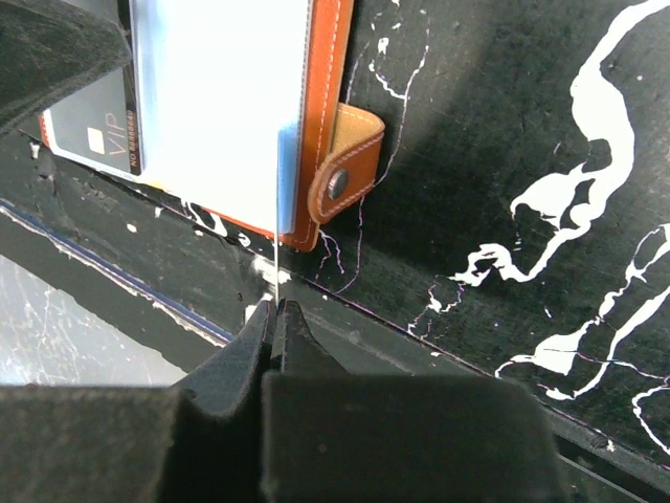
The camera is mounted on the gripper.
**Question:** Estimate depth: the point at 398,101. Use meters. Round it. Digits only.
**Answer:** 0.15

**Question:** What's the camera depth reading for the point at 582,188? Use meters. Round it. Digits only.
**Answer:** 0.14

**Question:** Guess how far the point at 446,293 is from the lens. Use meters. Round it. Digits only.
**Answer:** 0.18

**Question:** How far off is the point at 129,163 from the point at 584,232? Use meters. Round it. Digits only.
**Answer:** 0.18

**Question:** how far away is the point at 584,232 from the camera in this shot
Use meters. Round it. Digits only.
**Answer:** 0.15

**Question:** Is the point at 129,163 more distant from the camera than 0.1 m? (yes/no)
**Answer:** yes

